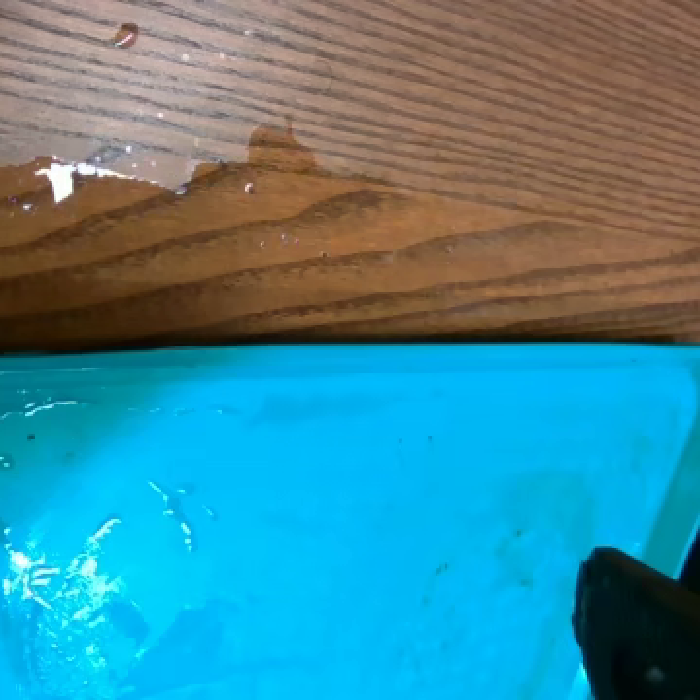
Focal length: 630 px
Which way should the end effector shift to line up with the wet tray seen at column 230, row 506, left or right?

left

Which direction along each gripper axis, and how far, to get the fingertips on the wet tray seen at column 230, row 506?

left by 0.5 inches, down by 2.9 inches, forward by 4.1 inches

